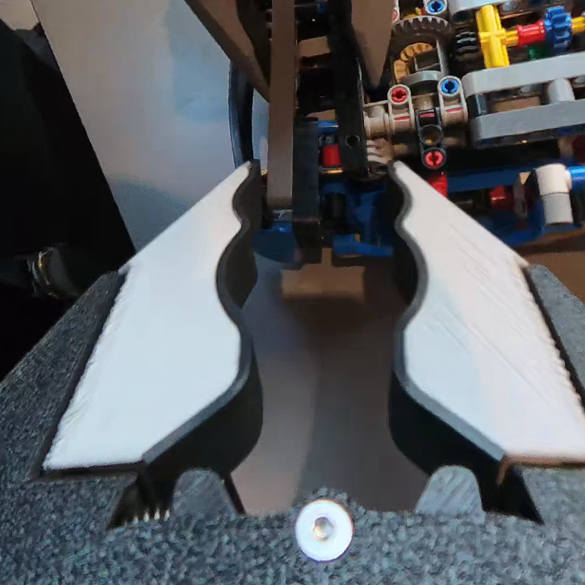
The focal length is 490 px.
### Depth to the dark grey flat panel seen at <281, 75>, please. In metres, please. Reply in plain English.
Looking through the camera, the dark grey flat panel seen at <281, 75> is about 0.151 m away.

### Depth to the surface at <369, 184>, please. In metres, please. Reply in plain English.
Looking through the camera, the surface at <369, 184> is about 0.155 m away.

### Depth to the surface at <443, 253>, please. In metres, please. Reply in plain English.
Looking through the camera, the surface at <443, 253> is about 0.096 m away.

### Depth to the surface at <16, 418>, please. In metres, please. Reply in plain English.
Looking through the camera, the surface at <16, 418> is about 0.073 m away.

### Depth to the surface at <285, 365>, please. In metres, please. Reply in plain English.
Looking through the camera, the surface at <285, 365> is about 0.197 m away.

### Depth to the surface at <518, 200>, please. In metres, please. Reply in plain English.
Looking through the camera, the surface at <518, 200> is about 0.149 m away.

